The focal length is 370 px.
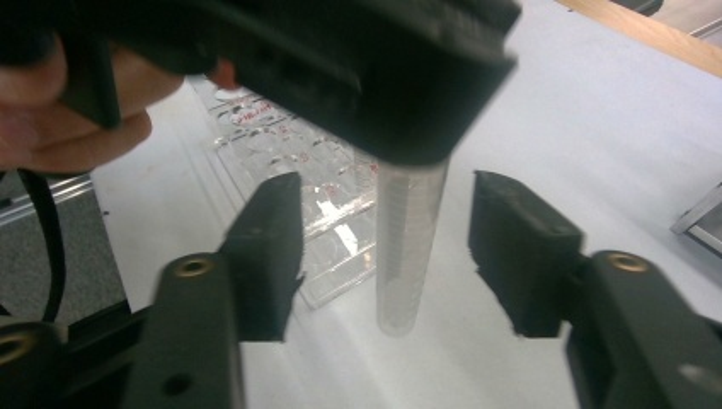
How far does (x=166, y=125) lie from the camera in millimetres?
297

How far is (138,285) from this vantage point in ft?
0.708

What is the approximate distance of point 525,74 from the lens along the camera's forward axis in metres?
0.337

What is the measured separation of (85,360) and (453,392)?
164 millimetres

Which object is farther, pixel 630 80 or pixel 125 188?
pixel 630 80

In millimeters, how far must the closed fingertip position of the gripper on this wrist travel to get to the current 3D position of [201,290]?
60

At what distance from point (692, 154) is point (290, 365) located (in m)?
0.321

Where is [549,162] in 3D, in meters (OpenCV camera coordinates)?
(0.139, -0.031, 0.272)

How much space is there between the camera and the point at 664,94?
1.047ft

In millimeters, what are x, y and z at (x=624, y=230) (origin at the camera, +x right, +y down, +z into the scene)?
(169, 17, 236)

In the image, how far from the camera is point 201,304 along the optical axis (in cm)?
6.3

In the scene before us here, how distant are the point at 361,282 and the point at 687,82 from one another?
0.348m

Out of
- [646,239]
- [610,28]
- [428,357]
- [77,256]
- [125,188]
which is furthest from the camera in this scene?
[77,256]

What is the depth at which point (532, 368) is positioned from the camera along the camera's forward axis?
0.187m

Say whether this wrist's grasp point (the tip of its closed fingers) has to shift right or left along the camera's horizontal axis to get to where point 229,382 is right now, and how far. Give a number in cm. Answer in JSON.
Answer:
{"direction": "left", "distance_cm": 2.7}

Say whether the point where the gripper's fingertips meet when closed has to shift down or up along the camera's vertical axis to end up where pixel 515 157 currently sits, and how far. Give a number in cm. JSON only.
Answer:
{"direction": "up", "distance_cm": 4.1}

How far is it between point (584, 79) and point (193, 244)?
1.158 ft

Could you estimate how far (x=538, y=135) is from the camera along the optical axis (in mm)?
290

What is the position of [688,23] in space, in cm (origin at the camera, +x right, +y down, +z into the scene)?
(153.8, -84.9, 172.9)

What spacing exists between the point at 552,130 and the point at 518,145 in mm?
36

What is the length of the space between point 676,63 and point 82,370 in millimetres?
475

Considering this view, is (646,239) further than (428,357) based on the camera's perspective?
Yes

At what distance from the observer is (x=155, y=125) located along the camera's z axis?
0.974 feet

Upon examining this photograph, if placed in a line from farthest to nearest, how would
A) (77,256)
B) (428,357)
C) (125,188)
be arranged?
(77,256) → (125,188) → (428,357)

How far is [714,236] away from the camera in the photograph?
0.718 ft

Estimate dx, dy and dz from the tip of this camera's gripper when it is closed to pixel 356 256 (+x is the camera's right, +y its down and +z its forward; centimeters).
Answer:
(-1.1, 2.5, 11.2)

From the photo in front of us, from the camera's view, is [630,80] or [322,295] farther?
[630,80]
